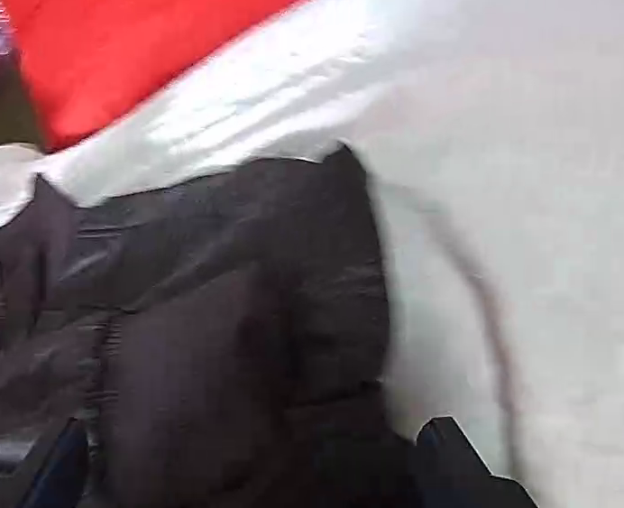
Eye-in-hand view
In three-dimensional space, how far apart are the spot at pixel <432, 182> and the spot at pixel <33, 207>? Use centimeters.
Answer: approx. 31.6 cm
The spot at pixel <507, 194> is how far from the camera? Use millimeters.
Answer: approx. 257 mm
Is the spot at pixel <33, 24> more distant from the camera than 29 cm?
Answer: yes
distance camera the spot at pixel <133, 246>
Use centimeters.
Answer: approx. 33.9 cm
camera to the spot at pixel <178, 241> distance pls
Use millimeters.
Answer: approx. 318 mm
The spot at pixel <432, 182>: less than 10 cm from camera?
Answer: no
